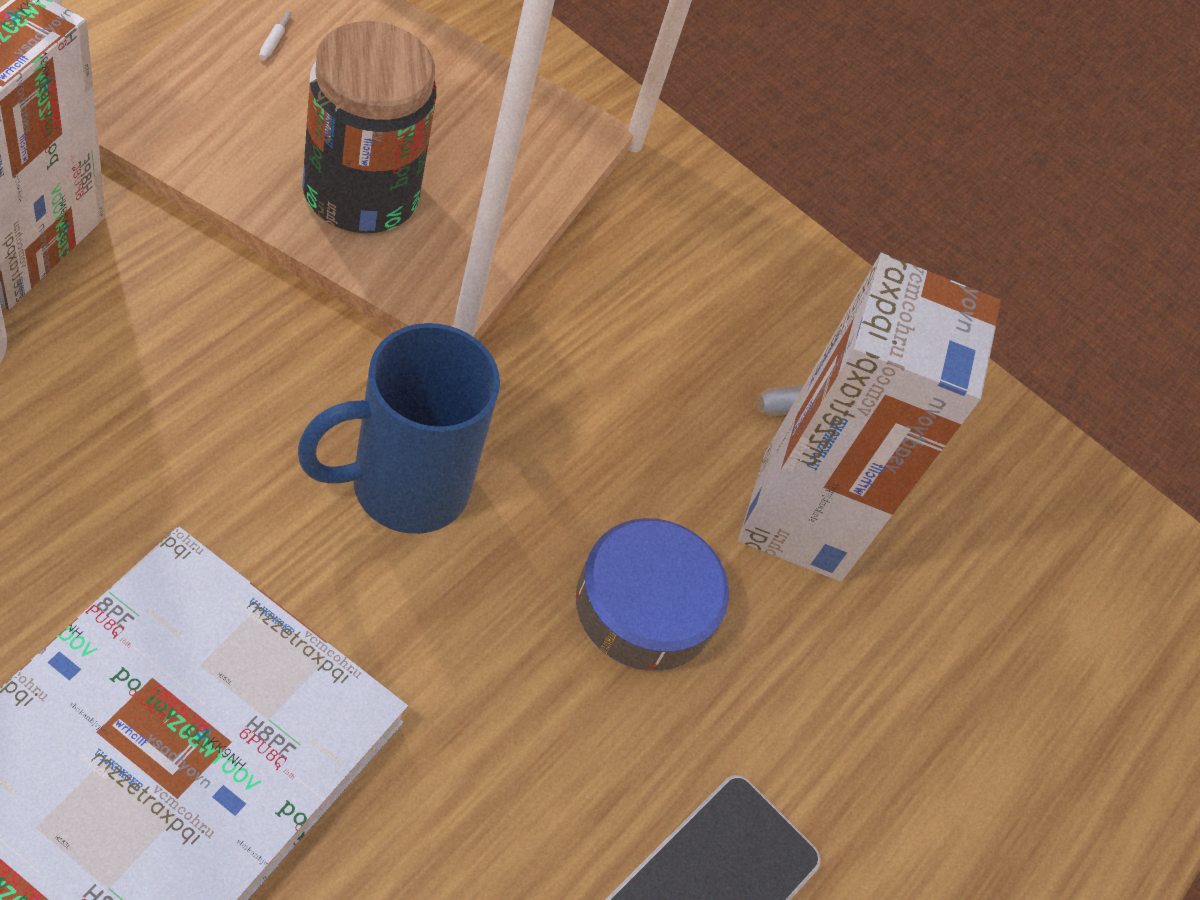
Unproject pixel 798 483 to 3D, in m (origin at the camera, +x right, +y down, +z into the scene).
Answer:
(0.113, 0.019, 0.848)

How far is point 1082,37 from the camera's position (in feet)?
7.488

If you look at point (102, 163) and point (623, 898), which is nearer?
point (623, 898)

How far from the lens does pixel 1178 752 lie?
2.959ft

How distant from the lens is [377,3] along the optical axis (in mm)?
1074

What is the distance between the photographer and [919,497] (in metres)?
0.962

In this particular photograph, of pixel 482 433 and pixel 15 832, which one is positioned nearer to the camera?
pixel 15 832

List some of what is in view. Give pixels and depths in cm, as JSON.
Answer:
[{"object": "box", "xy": [871, 416], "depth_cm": 78.3}, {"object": "plug", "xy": [274, 37], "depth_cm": 102.4}]

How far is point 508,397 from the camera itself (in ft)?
3.068

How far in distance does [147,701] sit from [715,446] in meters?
0.382

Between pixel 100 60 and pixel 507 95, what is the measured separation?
16.22 inches

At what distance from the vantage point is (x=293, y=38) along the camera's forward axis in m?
1.038

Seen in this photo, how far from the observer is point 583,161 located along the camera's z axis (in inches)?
40.73

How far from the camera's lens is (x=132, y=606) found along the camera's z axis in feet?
2.571

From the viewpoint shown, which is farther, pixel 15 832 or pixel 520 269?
pixel 520 269

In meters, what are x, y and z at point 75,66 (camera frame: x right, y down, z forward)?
(-0.289, -0.211, 0.820)

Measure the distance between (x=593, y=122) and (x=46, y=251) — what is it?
38.3 centimetres

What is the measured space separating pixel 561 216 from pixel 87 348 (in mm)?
318
